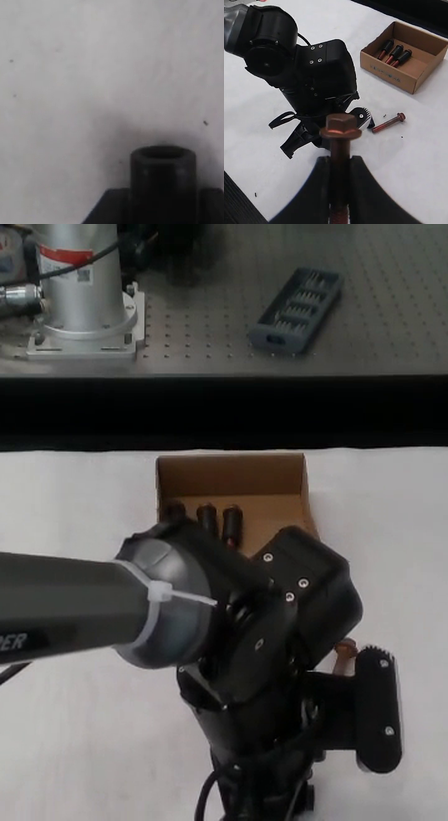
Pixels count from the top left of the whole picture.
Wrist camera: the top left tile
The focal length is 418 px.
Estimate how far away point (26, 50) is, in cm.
11.8
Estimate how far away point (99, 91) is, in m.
0.12
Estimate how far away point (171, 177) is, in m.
0.10
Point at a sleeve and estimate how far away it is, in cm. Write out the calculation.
Location: (162, 221)
Edges: (132, 216), (196, 216)
Apparent span = 196 - 132 = 64 px
Real span ≈ 1.6 cm
Depth = focal length · real span / apparent span = 418 · 1.6 / 64 = 10.5 cm
